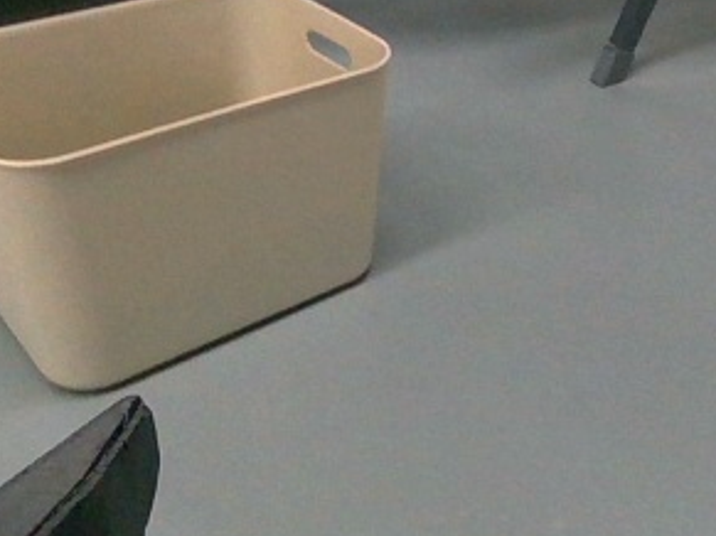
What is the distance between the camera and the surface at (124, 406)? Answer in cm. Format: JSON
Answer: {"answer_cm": 9.8}
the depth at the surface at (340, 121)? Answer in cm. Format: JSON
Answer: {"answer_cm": 90.1}
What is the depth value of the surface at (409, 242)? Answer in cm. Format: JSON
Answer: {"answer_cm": 110.0}
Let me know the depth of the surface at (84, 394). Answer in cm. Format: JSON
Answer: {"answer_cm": 89.6}
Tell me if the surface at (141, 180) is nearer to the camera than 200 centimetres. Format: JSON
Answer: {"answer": true}
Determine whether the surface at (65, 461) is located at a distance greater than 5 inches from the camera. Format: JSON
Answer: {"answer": false}
